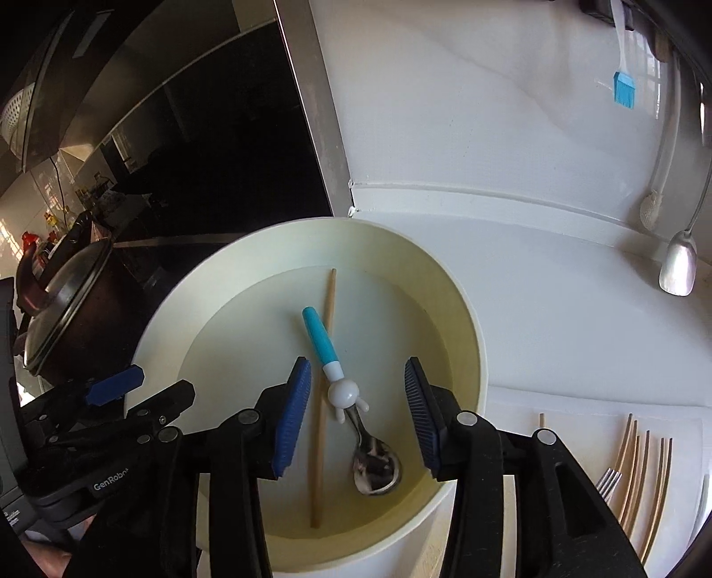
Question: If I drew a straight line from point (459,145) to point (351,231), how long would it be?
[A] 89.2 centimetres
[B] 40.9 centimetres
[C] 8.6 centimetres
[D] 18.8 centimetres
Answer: D

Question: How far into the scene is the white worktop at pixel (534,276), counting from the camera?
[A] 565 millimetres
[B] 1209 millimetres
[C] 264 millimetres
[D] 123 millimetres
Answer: C

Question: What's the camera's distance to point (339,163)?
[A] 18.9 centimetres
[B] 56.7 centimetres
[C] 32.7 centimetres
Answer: C

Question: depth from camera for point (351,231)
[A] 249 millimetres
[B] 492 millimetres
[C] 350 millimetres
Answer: A

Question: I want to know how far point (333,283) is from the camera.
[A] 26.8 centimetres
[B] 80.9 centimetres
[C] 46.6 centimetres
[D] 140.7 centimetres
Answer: A

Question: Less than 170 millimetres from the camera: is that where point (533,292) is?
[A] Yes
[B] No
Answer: B

